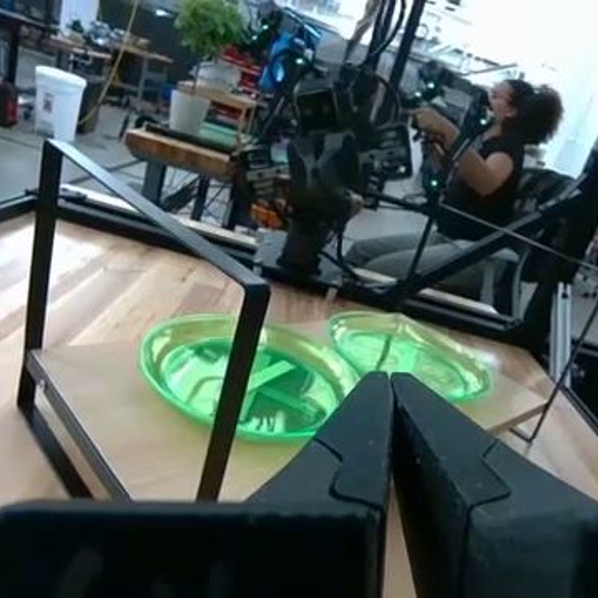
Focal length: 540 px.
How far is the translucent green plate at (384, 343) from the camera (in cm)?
53.4
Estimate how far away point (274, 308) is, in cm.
66.4
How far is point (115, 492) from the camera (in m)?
0.268
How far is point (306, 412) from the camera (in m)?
0.376
